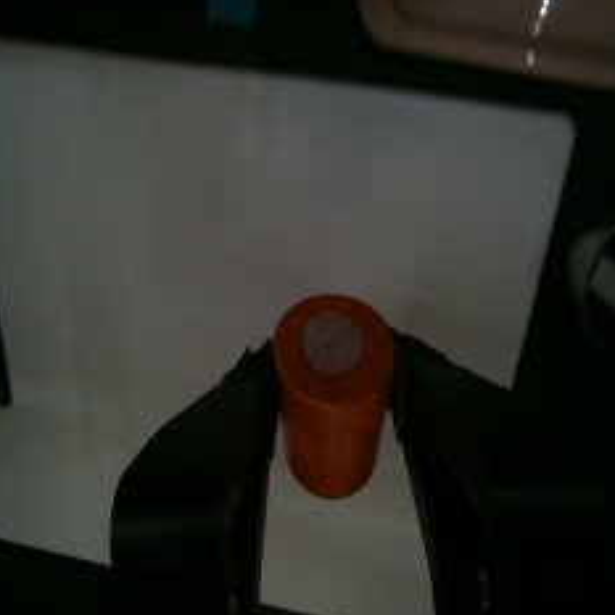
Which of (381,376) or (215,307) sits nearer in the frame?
(381,376)

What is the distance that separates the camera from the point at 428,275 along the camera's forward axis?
219mm

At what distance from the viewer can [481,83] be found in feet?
0.63

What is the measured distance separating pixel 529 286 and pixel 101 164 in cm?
23.5

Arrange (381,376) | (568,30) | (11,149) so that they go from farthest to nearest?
(11,149), (568,30), (381,376)

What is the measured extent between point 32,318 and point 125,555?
24.6cm

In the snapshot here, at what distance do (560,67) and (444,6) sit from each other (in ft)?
0.18

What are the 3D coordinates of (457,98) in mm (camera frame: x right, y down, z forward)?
(71, -74, 194)

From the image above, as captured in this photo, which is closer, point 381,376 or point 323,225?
point 381,376

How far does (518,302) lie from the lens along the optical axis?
8.49 inches

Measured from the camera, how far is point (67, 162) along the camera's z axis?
23.1 cm

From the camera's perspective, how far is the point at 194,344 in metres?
0.25

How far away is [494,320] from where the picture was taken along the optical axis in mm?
221

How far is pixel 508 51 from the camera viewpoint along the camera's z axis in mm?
182

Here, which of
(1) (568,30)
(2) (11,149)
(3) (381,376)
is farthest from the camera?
(2) (11,149)

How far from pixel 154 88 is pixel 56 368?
158 millimetres

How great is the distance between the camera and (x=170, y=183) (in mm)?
226

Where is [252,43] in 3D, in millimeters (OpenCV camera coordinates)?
(-27, -96, 201)

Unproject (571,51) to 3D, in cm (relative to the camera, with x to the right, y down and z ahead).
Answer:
(11.6, -8.5, 18.1)

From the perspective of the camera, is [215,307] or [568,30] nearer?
[568,30]

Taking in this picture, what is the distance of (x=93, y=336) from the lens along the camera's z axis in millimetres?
263

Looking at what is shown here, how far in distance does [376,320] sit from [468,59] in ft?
0.38

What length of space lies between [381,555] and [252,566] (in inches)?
7.83
